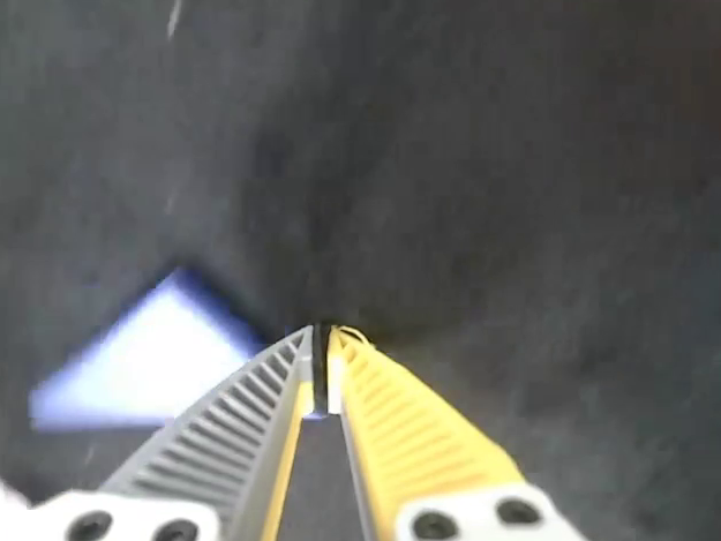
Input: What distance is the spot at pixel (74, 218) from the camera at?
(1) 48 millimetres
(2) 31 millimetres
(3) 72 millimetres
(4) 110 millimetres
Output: 4
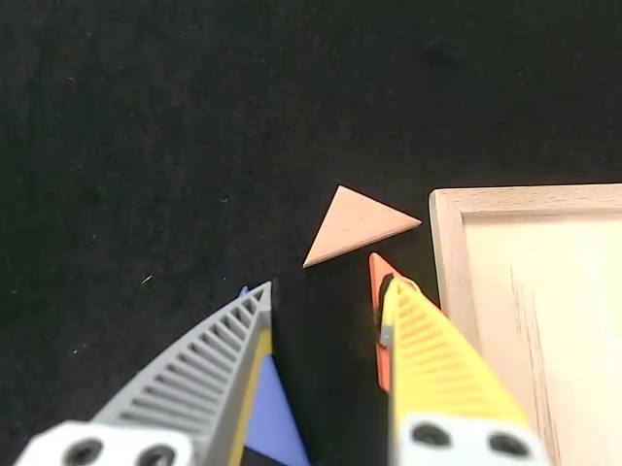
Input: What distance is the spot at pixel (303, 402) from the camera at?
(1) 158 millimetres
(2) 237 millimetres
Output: 1
